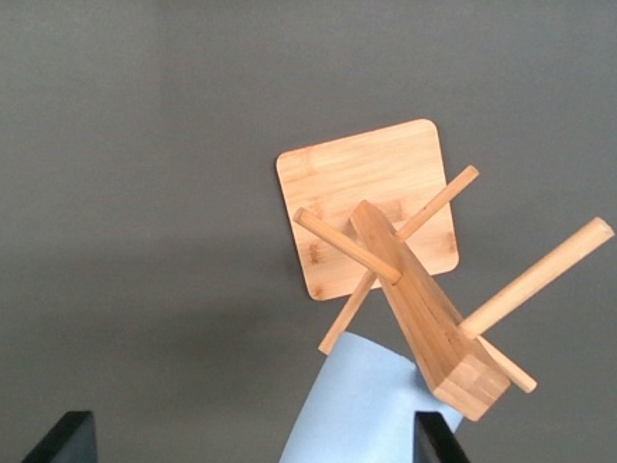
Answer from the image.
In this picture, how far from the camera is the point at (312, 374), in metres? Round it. 0.61 metres.
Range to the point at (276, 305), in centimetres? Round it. 59 centimetres.
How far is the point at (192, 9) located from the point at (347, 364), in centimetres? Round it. 39 centimetres.
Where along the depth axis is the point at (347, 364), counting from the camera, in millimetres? 270 millimetres.
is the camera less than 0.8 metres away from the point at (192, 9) Yes.
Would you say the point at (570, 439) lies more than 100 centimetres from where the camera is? No.
